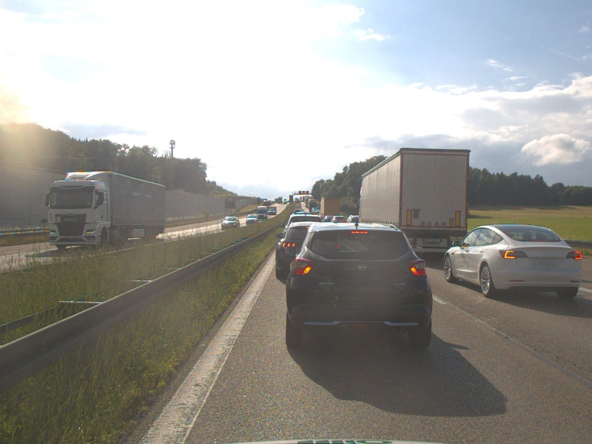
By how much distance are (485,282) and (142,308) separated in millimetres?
7910

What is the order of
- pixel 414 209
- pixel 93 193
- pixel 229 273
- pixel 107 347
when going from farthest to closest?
pixel 93 193 > pixel 414 209 > pixel 229 273 > pixel 107 347

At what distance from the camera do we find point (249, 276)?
1508 centimetres

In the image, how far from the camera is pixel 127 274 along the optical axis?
25.0 feet

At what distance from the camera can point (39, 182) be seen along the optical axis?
57619mm

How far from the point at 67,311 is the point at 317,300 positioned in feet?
8.66

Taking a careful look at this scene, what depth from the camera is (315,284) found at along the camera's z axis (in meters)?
6.89

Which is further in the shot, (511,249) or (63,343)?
(511,249)

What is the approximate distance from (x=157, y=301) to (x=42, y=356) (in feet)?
10.8

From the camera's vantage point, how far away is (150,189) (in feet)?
141

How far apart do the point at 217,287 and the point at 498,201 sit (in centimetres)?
1452

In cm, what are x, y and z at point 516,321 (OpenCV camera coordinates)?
(340, 146, 912)

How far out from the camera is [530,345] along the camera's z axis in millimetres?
7411

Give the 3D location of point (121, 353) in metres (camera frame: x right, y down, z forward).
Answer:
(-1.57, 1.13, 5.42)

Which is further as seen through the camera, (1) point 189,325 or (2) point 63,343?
(1) point 189,325

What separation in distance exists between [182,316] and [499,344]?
394 centimetres

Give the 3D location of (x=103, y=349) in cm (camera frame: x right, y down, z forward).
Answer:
(-178, 112, 557)

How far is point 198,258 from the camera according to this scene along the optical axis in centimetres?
1117

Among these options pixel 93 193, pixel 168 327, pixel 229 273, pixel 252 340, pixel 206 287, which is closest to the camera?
pixel 168 327

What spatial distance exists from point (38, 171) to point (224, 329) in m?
55.1

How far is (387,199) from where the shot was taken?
25419 mm

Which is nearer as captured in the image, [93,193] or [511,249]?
[511,249]

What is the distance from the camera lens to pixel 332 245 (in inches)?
271
